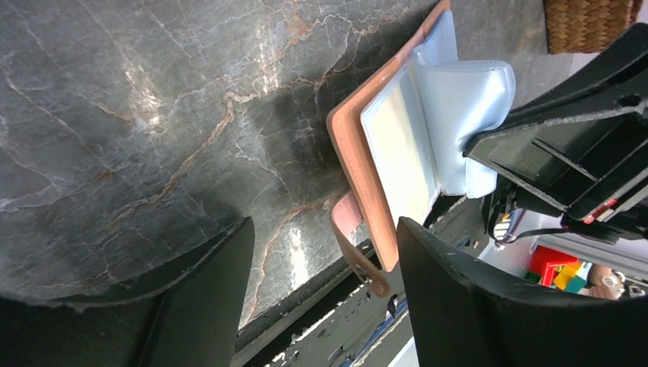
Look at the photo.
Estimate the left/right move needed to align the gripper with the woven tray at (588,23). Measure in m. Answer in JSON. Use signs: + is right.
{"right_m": 0.300}
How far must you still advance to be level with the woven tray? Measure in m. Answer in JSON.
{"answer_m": 0.300}
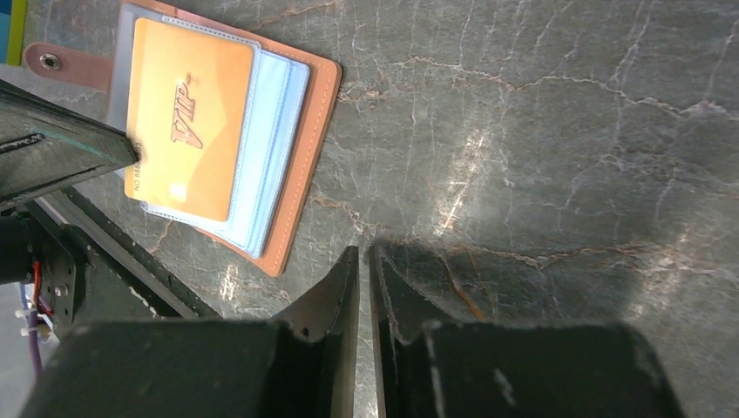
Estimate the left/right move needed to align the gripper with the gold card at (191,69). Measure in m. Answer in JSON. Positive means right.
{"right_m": -0.078}
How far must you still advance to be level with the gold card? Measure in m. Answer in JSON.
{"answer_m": 0.075}
